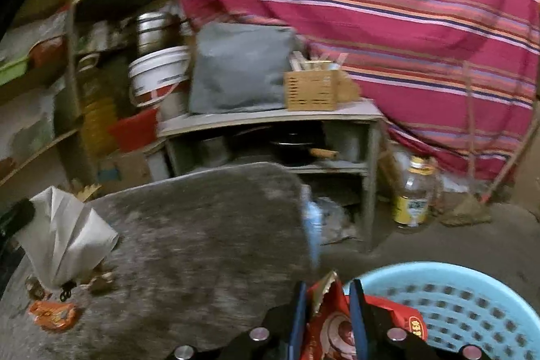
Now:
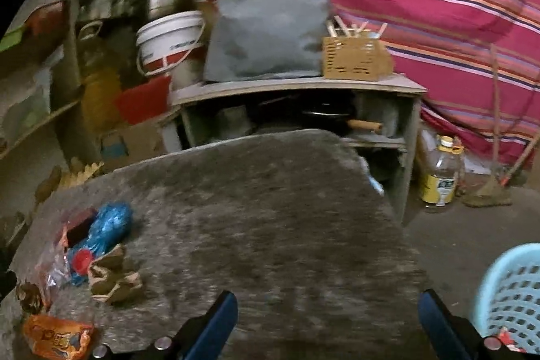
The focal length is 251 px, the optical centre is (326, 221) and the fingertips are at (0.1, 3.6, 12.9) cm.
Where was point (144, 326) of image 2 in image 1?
[109, 306]
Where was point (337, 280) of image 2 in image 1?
[225, 284]
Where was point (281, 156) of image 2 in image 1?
[226, 188]
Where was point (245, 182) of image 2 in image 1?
[193, 210]
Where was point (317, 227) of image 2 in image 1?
[225, 246]
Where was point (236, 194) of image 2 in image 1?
[184, 219]
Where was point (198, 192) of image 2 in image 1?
[160, 217]
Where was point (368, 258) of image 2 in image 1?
[251, 269]
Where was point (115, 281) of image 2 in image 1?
[94, 276]
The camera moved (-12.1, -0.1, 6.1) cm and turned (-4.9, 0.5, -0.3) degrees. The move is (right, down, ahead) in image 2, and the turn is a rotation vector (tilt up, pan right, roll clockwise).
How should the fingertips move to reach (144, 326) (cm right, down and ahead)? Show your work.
Match in image 1: (109, 306)
Lens distortion: too large to triangulate
Depth ~ 15.4 cm
Right of the camera ~ -15.2 cm
Down from the camera ~ 8.7 cm
Offset = (right, down, depth) - fingertips = (-15.2, 8.7, 15.4) - (0.1, 3.6, 12.9) = (-15.3, 5.1, 2.5) cm
Would closing now pinch that exact spot? no
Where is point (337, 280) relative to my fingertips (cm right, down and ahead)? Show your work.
Match in image 1: (225, 284)
Lens distortion: too large to triangulate
Depth ~ 19.2 cm
Right of the camera = (x - centre x) * depth / focal length = (337 - 326) * 19.2 / 251 = 0.8 cm
Down from the camera = (y - centre y) * depth / focal length = (280 - 221) * 19.2 / 251 = 4.5 cm
Offset = (right, down, depth) - fingertips = (0.8, 4.5, 19.2) - (0.1, 3.6, 12.9) = (0.7, 0.9, 6.3) cm
Would closing now pinch that exact spot? no
